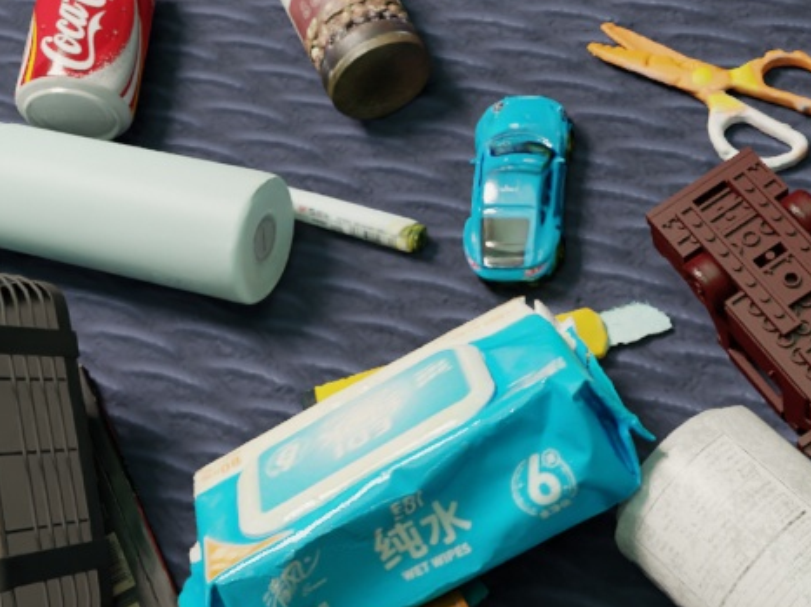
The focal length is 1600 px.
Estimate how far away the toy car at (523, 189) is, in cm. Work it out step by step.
Edge pixels: (524, 95), (508, 283)
True size parallel to the image plane ≈ 9.1 cm
Apparent size = √((524 - 508)² + (283 - 95)²) = 189 px
Depth = focal length · true size / apparent size = 1600 · 9.1 / 189 = 77.0 cm
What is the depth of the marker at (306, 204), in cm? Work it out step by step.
Edge pixels: (214, 165), (424, 232)
True size parallel to the image plane ≈ 11.1 cm
Apparent size = √((424 - 214)² + (232 - 165)²) = 220 px
Depth = focal length · true size / apparent size = 1600 · 11.1 / 220 = 80.7 cm
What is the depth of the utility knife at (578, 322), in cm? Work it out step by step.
Edge pixels: (316, 386), (664, 333)
True size parallel to the image plane ≈ 16.2 cm
Apparent size = √((664 - 316)² + (386 - 333)²) = 352 px
Depth = focal length · true size / apparent size = 1600 · 16.2 / 352 = 73.6 cm
